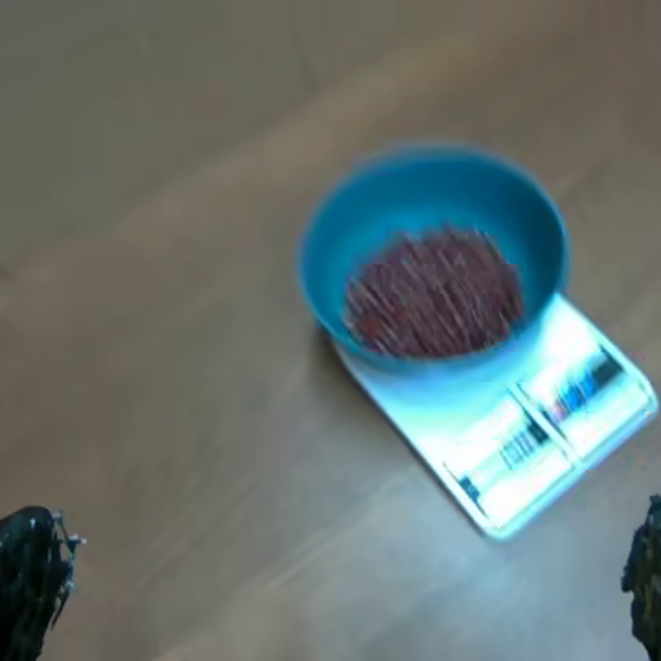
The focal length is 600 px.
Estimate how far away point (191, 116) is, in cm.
54.3
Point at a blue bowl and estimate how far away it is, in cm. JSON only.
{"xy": [421, 190], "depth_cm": 43.7}
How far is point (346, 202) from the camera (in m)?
0.41
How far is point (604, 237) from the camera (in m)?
0.49
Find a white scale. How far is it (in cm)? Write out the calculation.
Location: (511, 421)
Opposite edges: (417, 451), (581, 314)
Apparent size = √((581 - 417)² + (451 - 314)²) = 214 px
Actual size ≈ 15.7 cm
Depth = focal length · actual size / apparent size = 600 · 15.7 / 214 = 44.0 cm
